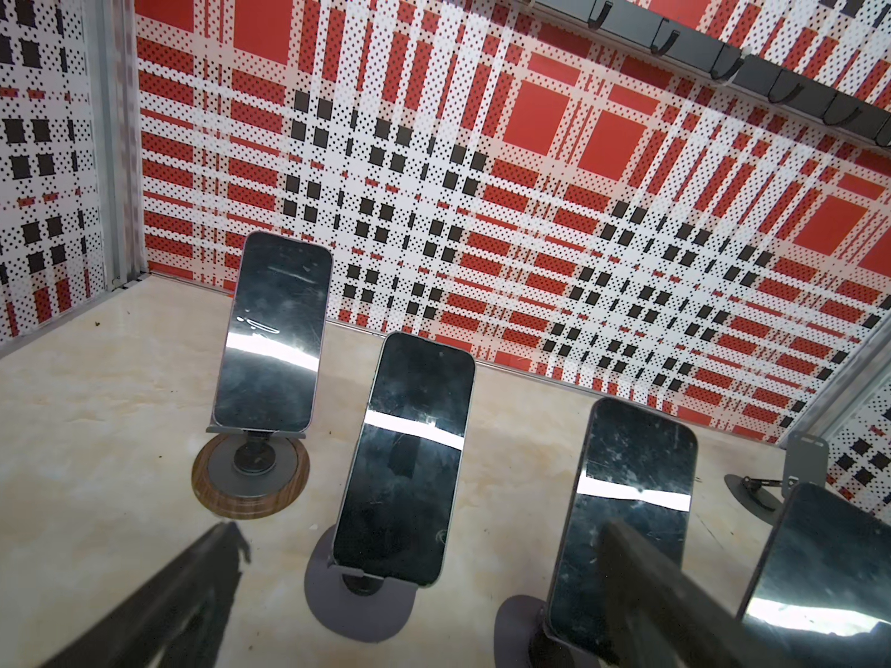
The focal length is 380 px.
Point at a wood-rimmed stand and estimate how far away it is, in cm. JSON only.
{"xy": [275, 480], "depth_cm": 31.8}
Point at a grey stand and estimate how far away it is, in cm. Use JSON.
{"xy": [356, 612], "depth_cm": 26.1}
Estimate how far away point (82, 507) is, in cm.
26.8
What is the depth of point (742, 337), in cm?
65.1
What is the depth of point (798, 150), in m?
0.520
